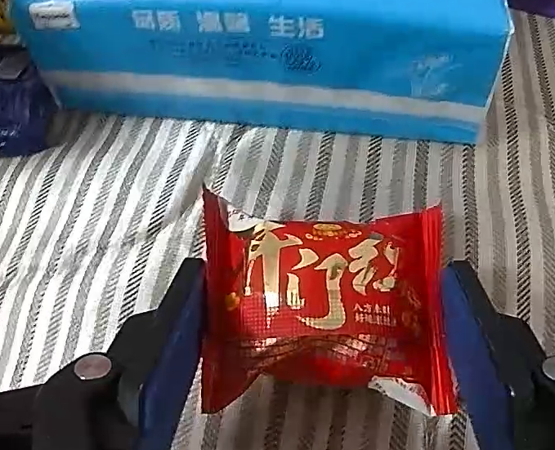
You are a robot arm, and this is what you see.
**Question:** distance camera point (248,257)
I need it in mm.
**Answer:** About 115 millimetres.

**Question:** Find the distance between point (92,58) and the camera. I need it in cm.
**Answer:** I'd estimate 14.8 centimetres.

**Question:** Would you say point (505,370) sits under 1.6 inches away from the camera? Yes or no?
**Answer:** No.

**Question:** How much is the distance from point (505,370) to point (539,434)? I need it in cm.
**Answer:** Just about 1.3 centimetres.

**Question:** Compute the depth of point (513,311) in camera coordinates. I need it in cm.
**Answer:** Close to 13.0 centimetres.

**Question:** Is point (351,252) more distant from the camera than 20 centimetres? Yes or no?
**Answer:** No.

